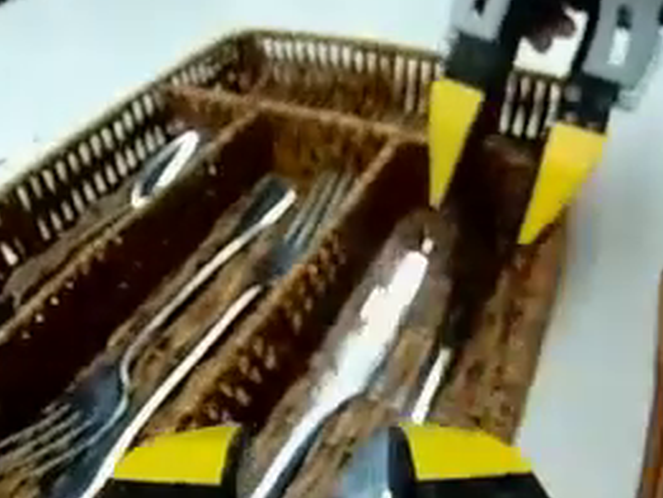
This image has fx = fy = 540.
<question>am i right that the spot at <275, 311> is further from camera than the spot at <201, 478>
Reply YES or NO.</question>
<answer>YES</answer>
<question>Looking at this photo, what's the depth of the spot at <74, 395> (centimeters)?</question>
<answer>approximately 17.9 centimeters</answer>
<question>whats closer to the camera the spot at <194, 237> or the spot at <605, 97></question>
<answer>the spot at <605, 97></answer>
